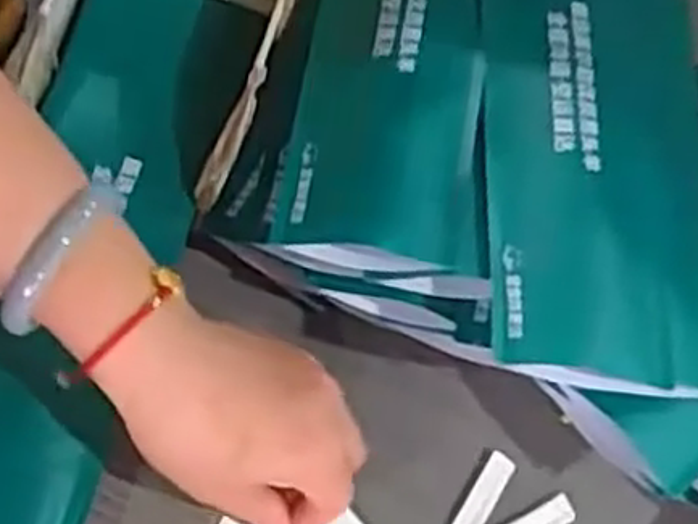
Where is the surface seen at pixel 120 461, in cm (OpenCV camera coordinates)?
(-10.2, 9.0, 46.9)

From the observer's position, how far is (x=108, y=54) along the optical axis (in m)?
0.51

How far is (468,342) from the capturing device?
0.47 metres

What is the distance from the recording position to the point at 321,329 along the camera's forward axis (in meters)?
0.51

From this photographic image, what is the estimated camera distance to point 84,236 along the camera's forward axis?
0.39 m

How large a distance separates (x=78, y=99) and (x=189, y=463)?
188 mm

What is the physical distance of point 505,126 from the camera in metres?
0.50

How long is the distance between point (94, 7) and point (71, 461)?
0.22 meters

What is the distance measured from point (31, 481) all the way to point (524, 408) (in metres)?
0.23

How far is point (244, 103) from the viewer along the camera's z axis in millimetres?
481

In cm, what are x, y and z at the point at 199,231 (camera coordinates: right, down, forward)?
(-6.9, -1.4, 49.7)

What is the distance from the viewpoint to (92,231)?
1.277 ft

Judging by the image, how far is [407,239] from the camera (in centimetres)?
44.8

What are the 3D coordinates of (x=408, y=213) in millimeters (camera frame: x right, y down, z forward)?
(23, -19, 450)

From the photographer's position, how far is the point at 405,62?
1.656ft
